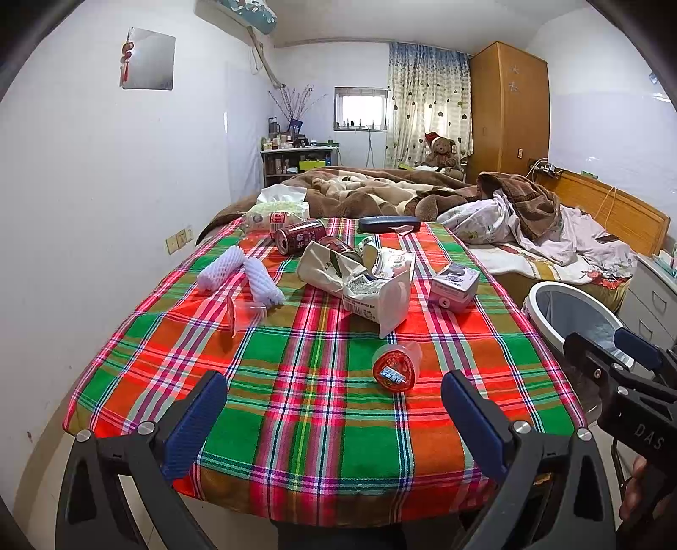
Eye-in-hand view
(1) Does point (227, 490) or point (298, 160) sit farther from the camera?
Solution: point (298, 160)
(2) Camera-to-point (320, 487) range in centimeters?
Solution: roughly 14.3 cm
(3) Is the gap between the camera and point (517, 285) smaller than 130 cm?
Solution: yes
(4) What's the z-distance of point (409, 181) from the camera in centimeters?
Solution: roughly 150.8 cm
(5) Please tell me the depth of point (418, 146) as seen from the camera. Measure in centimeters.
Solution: roughly 230.5 cm
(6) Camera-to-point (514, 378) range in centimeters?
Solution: roughly 21.1 cm
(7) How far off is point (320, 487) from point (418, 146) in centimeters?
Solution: roughly 289.1 cm
